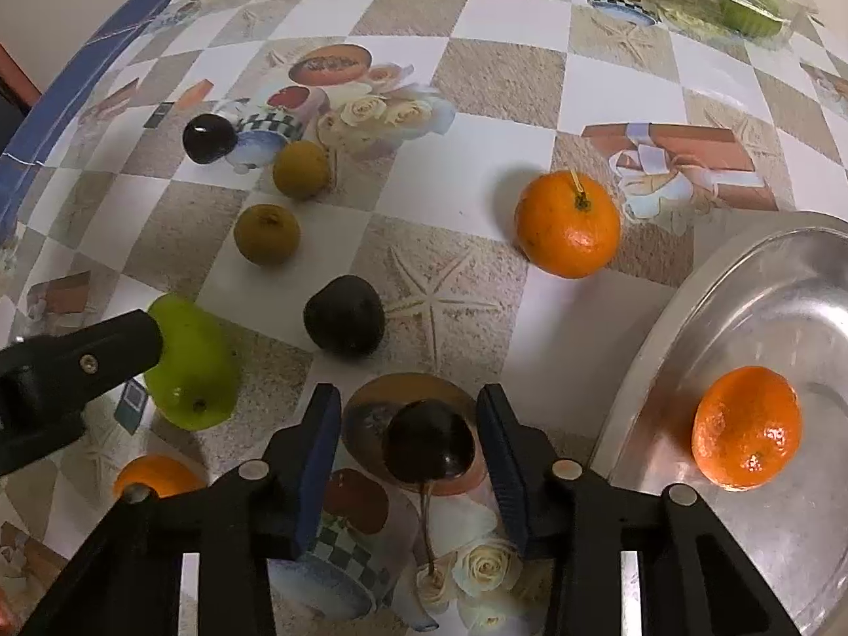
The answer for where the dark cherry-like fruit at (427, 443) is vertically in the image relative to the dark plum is down.
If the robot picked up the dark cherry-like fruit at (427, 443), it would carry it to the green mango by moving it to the left in the frame.
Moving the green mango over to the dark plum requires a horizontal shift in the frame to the right.
